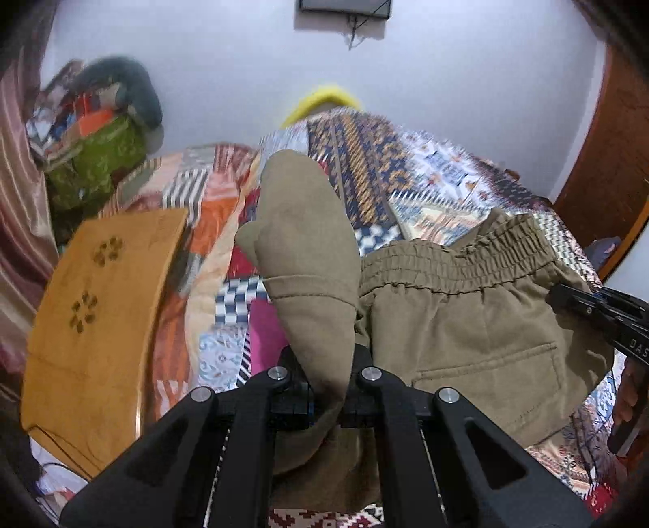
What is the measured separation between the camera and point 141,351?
0.814 feet

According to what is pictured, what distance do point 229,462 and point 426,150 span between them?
548mm

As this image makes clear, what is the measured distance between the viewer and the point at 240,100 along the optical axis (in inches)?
38.55

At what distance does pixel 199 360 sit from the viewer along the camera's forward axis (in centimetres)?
20.2

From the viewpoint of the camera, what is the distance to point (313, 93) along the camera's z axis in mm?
1007

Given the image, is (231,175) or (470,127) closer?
(231,175)

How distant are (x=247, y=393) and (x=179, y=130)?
1.416m

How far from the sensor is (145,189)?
0.506 metres

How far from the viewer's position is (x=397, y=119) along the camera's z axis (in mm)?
1146

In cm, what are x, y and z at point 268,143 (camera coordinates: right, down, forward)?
(-12.9, -26.5, 50.9)

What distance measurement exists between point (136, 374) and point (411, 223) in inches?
16.63

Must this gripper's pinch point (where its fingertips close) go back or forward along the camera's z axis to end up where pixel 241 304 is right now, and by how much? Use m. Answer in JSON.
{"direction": "forward", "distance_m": 0.155}

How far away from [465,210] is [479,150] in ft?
4.414

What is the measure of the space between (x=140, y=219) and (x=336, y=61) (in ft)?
3.499

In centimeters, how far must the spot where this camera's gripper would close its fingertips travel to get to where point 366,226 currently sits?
21.6

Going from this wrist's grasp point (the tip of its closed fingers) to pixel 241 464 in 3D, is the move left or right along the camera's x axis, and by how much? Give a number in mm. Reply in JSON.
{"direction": "left", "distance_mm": 19}

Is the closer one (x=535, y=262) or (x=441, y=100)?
(x=535, y=262)

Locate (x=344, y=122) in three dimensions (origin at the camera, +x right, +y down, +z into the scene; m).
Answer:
(0.039, -0.285, 0.458)

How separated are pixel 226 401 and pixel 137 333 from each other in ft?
1.006

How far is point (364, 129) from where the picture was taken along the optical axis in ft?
1.446

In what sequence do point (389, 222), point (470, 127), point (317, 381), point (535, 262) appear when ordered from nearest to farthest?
point (317, 381)
point (535, 262)
point (389, 222)
point (470, 127)

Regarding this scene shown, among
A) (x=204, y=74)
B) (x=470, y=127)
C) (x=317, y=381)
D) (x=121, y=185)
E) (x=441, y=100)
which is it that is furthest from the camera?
(x=470, y=127)

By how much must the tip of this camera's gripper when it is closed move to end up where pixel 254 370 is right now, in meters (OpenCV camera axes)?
(-0.063, 0.062, 0.070)

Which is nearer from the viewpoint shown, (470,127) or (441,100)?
(441,100)

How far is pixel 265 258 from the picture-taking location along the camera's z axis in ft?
0.279

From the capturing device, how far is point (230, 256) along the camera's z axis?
0.356 metres

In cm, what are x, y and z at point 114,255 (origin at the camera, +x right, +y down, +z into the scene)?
(-39.0, -1.1, 33.7)
